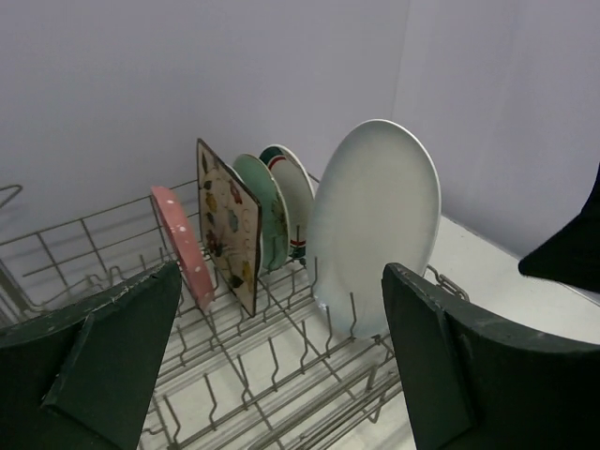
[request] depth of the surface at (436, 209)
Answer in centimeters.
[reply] roughly 38.8 cm
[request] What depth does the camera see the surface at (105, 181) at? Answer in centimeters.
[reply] roughly 58.2 cm
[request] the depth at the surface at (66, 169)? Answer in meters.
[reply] roughly 0.538 m
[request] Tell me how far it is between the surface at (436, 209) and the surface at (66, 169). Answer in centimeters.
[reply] roughly 51.4 cm
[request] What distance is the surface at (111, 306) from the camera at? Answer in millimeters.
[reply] roughly 95 mm
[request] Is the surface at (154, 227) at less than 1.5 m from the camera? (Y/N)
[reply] Y
